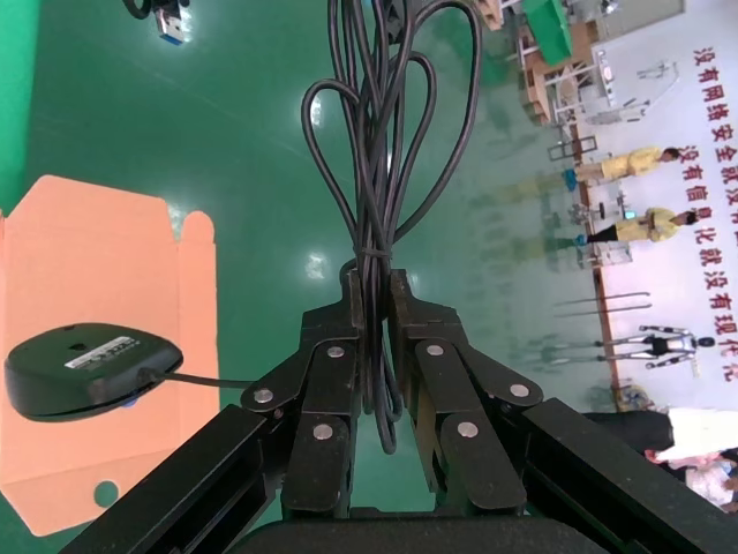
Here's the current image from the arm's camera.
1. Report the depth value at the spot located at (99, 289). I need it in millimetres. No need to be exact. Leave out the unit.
475
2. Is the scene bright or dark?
Bright
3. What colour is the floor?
Green
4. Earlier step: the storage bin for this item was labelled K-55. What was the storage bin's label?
K-55
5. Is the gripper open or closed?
Closed on a cable bundle
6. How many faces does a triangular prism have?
A triangular prism has five faces.
